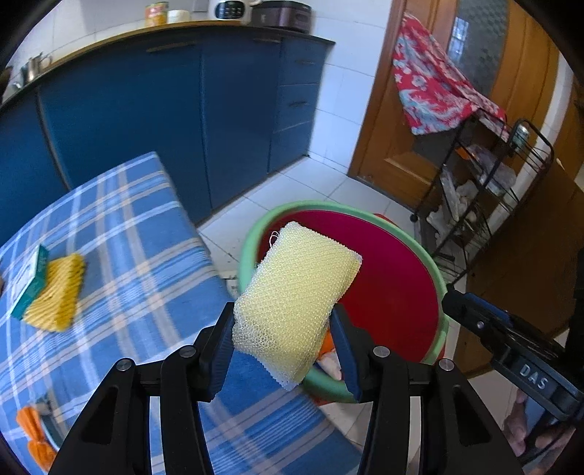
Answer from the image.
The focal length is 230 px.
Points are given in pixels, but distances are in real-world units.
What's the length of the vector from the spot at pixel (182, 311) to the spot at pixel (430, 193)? about 126.4 cm
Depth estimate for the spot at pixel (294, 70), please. about 78.3 cm
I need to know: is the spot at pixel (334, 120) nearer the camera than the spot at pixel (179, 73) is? nope
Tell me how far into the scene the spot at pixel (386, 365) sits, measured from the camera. about 6.6 cm
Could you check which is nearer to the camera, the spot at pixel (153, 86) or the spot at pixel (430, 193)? the spot at pixel (153, 86)
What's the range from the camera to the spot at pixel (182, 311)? about 15.9 cm
